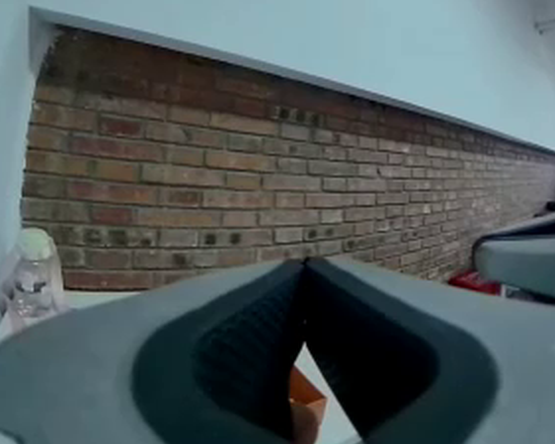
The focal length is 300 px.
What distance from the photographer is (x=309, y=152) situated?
1.027 meters

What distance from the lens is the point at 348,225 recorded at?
1.181 m

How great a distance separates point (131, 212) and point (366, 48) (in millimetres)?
924

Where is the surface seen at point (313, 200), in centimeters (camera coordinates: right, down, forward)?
(12.6, -7.5, 107.3)

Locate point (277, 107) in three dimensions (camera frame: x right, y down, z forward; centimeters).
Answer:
(-0.4, -37.2, 93.1)

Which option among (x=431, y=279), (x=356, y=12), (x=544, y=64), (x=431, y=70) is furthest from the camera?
(x=544, y=64)

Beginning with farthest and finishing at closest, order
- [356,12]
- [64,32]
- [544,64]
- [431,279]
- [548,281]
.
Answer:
[544,64]
[431,279]
[356,12]
[64,32]
[548,281]

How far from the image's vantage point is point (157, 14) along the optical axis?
563mm

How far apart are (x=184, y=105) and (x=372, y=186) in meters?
0.810

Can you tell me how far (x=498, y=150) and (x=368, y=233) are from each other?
1542 millimetres

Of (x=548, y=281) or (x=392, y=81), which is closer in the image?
(x=548, y=281)

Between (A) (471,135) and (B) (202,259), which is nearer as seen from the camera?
(B) (202,259)

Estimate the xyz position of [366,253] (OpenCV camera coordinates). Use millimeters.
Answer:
(367, 143, 1262)

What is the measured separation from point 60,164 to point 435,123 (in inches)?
63.67

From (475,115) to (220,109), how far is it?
1396 mm

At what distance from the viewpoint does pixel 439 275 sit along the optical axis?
1.625 metres

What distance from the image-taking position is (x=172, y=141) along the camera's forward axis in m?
0.798

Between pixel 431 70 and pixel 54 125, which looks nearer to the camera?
pixel 54 125

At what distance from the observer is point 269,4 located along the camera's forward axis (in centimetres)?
68.8

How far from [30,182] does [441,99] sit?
1.551 meters

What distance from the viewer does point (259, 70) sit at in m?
0.803

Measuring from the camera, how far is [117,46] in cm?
65.9

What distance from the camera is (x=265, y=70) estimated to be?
79.6cm
